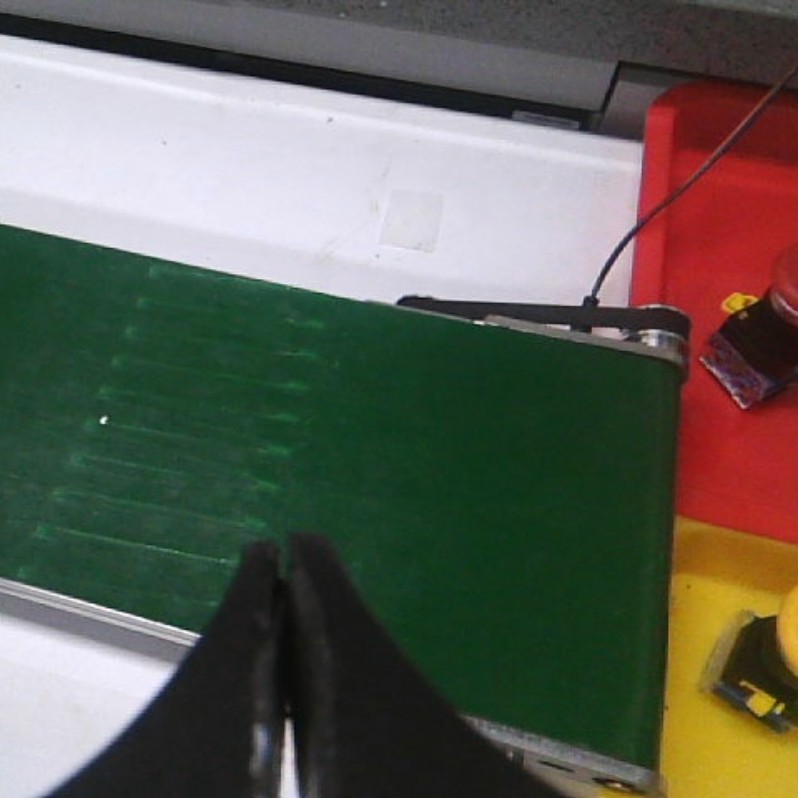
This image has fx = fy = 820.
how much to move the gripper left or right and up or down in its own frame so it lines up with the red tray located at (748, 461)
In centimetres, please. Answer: 20.6 centimetres to the right, then 9.4 centimetres down
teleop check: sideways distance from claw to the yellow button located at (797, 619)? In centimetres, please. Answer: 16.2 centimetres to the right
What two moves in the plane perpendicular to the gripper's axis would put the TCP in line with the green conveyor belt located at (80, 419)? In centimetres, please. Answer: 8.2 centimetres to the left, then 5.5 centimetres down
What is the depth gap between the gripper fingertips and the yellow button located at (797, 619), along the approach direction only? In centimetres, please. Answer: 12.5 centimetres
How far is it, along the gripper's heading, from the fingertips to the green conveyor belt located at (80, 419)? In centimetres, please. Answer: 19.3 centimetres
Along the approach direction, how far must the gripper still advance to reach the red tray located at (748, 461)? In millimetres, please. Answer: 239 millimetres
